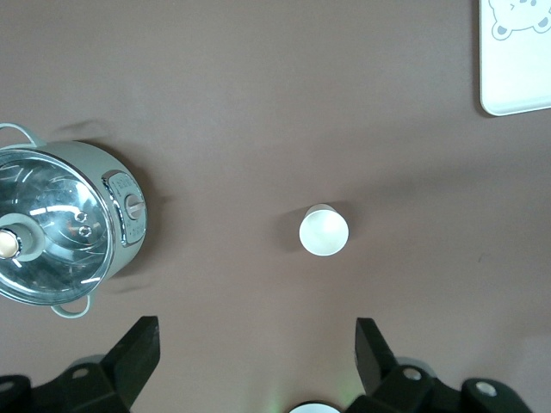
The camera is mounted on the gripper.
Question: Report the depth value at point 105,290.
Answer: About 65.7 centimeters

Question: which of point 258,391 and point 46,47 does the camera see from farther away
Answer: Point 258,391

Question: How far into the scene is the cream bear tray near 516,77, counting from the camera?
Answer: About 53.8 centimeters

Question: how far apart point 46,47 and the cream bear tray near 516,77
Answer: About 77.7 centimeters

